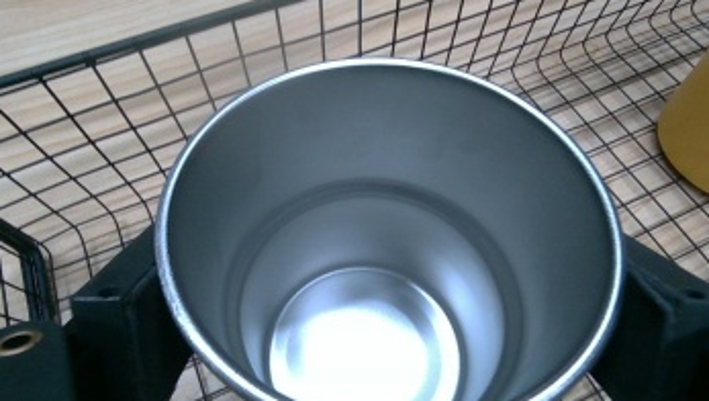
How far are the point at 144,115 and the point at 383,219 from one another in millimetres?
134

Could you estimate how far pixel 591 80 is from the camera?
21.0cm

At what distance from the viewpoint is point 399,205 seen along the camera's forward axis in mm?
115

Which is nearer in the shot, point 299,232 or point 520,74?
point 299,232

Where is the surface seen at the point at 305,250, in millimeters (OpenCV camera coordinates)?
(-14, 14, 123)

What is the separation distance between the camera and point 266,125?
0.085 meters

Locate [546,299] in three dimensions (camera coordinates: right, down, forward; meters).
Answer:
(0.035, 0.018, 0.083)

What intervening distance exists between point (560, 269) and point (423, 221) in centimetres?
4.0

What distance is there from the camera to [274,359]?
4.90 inches

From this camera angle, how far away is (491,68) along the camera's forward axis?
0.679ft

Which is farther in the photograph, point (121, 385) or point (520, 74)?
point (520, 74)

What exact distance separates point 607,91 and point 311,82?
0.175 m

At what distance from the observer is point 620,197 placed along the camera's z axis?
18.1 centimetres

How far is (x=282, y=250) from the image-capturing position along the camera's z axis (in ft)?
0.376

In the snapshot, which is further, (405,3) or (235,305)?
(405,3)

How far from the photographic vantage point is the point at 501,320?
0.331 ft

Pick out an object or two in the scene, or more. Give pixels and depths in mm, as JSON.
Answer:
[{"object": "steel cup", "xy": [385, 262], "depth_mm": 136}]

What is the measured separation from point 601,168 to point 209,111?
0.555 feet
